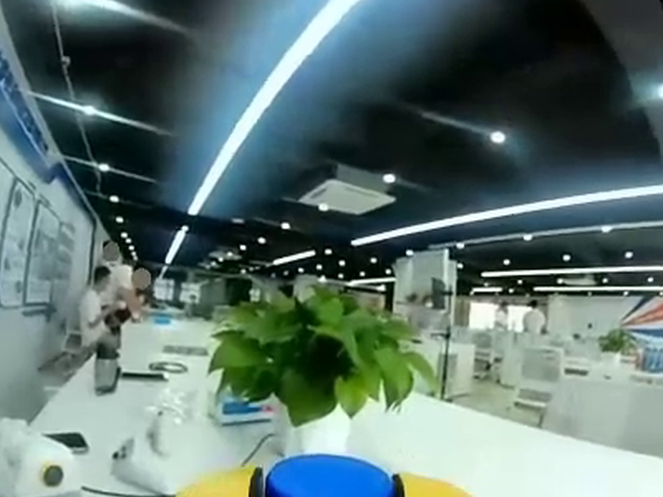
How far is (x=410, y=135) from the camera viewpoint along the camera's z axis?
10.228ft

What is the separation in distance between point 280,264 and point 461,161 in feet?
9.50

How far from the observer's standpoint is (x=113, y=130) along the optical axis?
10.584ft

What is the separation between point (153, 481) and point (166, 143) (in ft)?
12.63

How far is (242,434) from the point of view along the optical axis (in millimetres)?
642

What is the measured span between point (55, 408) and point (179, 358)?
35.98 inches

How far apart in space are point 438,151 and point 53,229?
4348 mm

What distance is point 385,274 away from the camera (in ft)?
16.36

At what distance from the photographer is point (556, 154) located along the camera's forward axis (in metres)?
2.76

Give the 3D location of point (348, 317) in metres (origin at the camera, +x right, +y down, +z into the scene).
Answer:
(0.026, 0.103, 0.522)

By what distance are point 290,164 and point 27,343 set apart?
11.245 feet

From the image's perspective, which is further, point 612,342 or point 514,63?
point 612,342

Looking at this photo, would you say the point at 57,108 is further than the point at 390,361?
Yes

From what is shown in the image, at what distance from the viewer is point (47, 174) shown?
2.87m

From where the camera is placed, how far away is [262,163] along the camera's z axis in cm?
390.4

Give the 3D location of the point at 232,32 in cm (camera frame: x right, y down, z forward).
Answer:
(-68.4, -158.6, 211.4)

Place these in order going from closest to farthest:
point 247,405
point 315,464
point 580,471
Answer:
point 315,464 → point 580,471 → point 247,405

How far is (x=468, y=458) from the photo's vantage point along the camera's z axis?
0.58m

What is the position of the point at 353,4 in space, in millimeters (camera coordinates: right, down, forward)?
(124, -1390, 1625)

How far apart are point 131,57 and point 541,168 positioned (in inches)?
151.49

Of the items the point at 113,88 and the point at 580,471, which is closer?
the point at 580,471

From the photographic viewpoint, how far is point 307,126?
127.26 inches

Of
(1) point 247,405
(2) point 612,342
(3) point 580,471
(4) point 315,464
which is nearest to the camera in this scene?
(4) point 315,464
